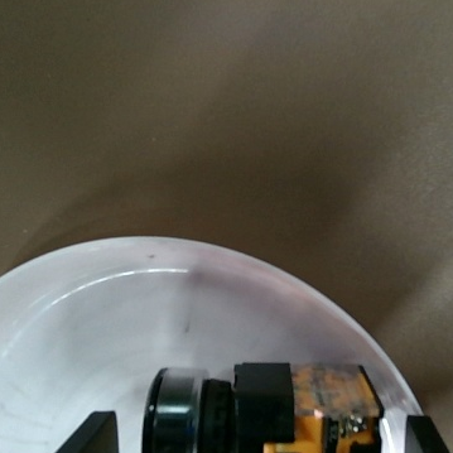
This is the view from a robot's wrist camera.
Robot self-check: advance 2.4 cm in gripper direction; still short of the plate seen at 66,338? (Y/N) N.
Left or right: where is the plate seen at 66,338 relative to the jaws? left
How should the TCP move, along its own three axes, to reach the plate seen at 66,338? Left: 7.1 cm, up: 2.7 cm and forward: 1.1 cm.
